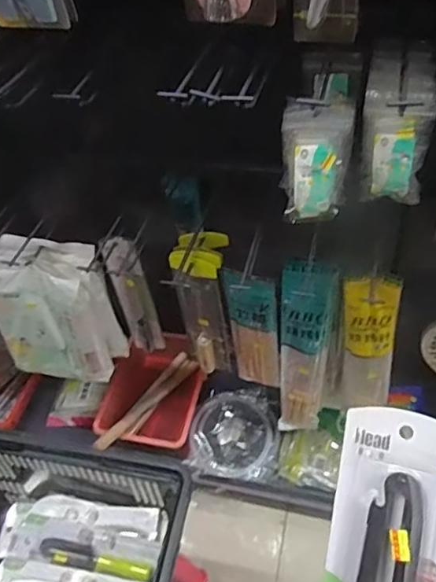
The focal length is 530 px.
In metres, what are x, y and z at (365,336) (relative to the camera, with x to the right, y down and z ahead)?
(0.270, 0.080, 0.967)

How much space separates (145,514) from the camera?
37.70 inches

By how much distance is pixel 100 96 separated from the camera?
3.870 ft

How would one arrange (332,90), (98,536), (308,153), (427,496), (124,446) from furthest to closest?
(124,446)
(98,536)
(332,90)
(308,153)
(427,496)

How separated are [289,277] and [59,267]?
0.430 meters

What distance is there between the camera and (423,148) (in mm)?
659

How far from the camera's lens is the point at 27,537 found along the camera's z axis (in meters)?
0.948

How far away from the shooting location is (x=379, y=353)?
0.991 m

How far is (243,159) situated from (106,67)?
417 mm

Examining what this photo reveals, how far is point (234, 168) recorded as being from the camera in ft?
3.325

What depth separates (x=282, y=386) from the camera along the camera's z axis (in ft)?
3.734

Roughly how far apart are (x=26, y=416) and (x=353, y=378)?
3.112 ft

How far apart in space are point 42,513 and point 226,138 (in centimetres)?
75.3

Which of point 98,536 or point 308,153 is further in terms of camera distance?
point 98,536

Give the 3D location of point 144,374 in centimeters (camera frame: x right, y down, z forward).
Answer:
(-21.3, 23.8, 157.4)

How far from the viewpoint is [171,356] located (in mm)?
1600

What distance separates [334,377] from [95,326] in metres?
0.527

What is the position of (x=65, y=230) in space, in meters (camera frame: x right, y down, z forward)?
(-0.391, -0.158, 1.353)

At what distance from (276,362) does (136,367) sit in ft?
2.002

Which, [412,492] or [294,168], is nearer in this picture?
[412,492]

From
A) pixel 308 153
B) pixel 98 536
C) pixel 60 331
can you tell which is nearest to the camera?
pixel 308 153

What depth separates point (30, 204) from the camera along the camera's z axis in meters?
1.213

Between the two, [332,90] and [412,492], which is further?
[332,90]
